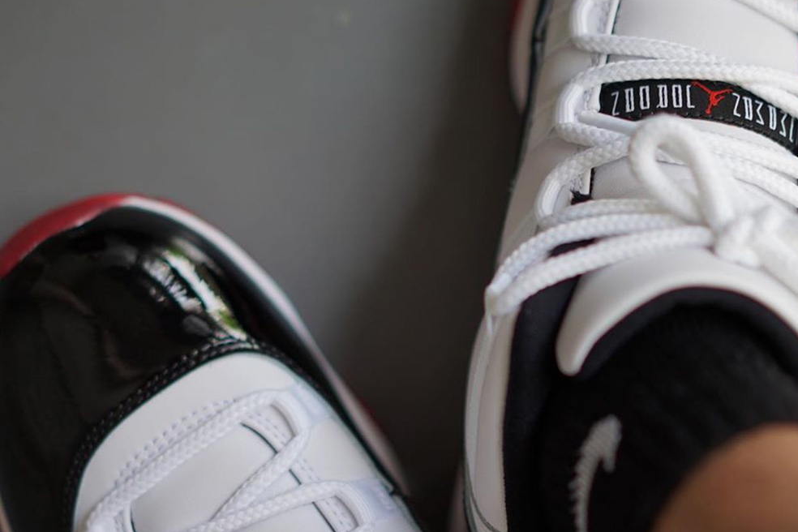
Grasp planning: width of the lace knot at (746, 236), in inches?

0.5 in

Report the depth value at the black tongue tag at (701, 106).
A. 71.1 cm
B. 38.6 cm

B. 38.6 cm

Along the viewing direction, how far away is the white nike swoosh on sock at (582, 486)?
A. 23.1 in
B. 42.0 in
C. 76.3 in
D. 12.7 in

D. 12.7 in

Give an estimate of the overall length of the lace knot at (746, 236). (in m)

0.019 m

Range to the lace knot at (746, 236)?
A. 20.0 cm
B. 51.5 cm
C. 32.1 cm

C. 32.1 cm

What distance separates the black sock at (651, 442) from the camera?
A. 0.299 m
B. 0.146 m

A. 0.299 m

